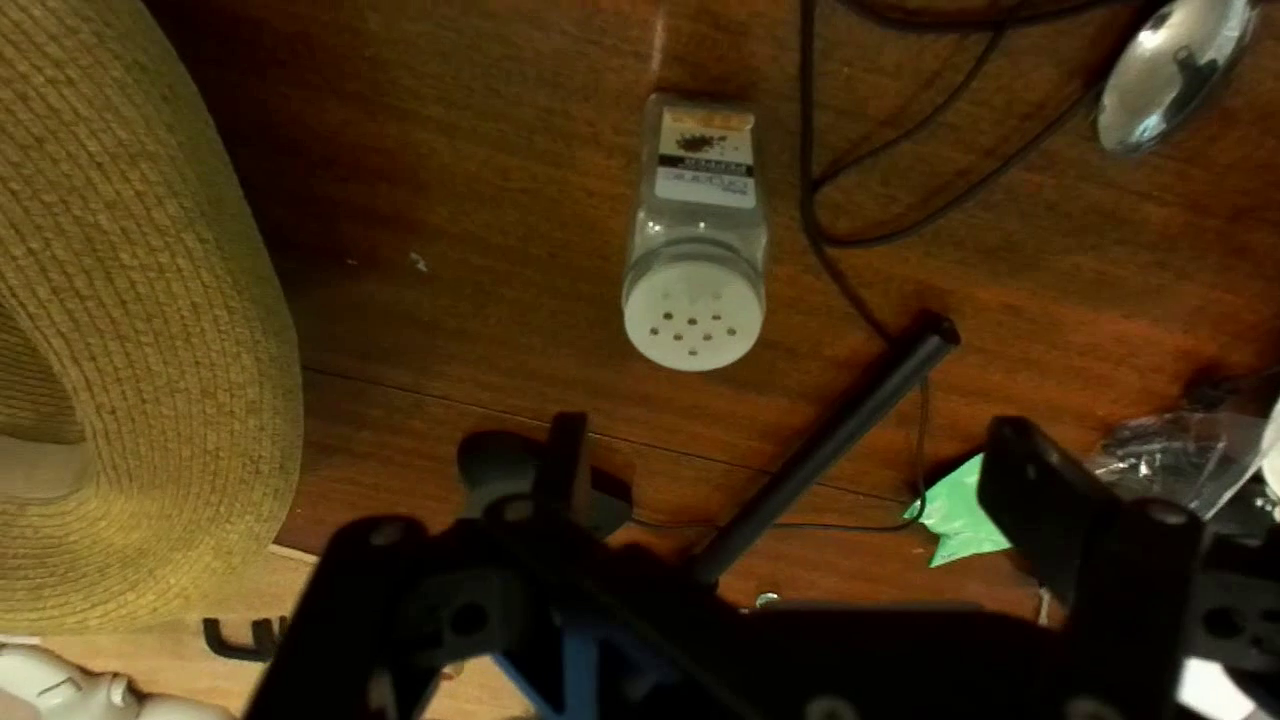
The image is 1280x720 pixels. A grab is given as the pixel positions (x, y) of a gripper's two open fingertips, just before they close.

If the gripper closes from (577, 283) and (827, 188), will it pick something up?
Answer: Yes

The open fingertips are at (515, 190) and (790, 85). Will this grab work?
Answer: No

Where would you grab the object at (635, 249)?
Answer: [[594, 241], [796, 252]]

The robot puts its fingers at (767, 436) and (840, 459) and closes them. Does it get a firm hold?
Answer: Yes

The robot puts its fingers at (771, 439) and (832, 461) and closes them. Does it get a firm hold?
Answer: Yes

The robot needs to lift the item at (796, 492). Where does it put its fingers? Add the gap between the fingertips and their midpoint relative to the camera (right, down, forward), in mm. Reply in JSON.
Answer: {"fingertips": [[761, 428], [842, 470]], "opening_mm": 57, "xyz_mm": [84, 47, 394]}

